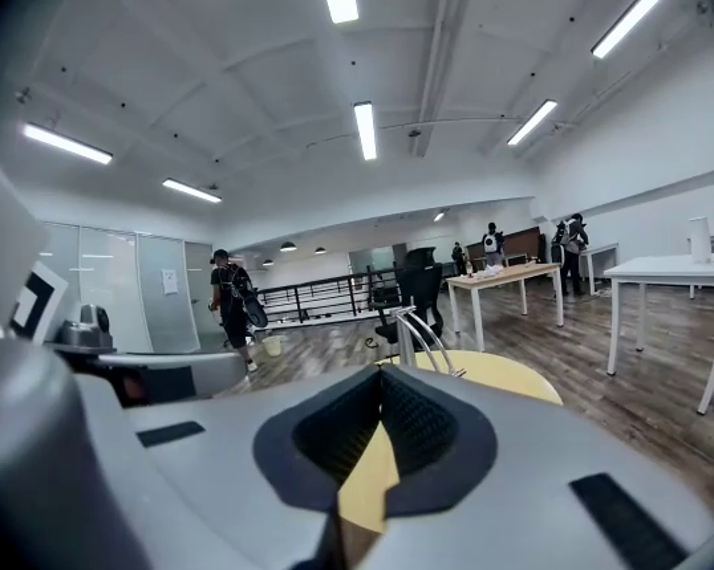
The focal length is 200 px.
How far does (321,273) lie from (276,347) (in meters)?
2.905

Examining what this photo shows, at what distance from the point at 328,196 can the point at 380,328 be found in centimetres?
342.7

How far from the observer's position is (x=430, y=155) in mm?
3758

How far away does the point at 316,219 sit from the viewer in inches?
171.77

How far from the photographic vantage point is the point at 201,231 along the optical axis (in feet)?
14.112

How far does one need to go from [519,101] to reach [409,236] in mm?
4061

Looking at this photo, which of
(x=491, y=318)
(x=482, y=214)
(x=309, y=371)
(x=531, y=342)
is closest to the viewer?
(x=531, y=342)

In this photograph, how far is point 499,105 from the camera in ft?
6.815

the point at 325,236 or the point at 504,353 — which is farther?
the point at 325,236

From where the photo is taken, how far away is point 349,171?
4.084 meters

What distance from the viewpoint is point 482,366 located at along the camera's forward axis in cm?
51.7

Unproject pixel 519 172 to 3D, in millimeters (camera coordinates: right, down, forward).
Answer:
(3811, -2617, 3396)

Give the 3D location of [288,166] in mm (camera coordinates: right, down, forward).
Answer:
(-1622, -2675, 4061)

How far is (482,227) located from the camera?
5.141 meters

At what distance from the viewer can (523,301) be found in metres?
2.379

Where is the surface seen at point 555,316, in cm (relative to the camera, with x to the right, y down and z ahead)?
(265.3, 49.2, 196.5)

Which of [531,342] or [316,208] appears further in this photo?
[316,208]

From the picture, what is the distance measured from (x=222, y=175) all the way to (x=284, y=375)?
14.361 ft

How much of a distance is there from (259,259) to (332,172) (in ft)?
10.704

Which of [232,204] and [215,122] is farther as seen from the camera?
[232,204]

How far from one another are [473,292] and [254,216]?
4.967 metres

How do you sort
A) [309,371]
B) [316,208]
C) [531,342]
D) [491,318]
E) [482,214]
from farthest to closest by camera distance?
[482,214]
[316,208]
[491,318]
[309,371]
[531,342]

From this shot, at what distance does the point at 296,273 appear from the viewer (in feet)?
18.336
